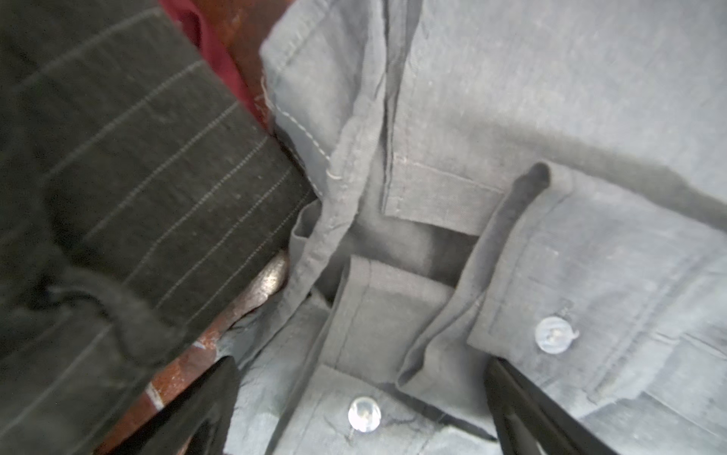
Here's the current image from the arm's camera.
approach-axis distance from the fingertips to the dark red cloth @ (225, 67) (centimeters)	5
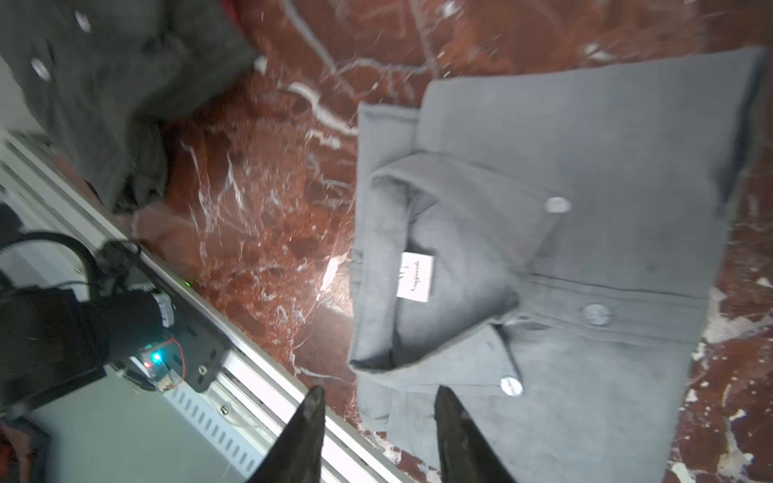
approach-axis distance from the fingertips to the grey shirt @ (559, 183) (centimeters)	10
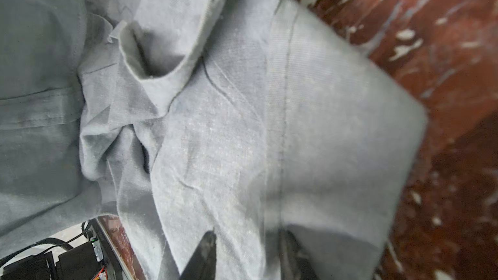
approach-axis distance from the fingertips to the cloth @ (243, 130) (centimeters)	2
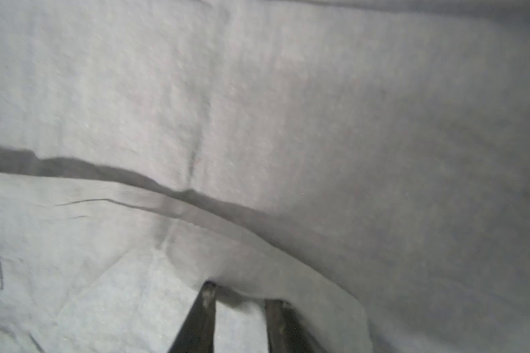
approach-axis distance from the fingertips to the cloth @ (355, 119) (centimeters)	2
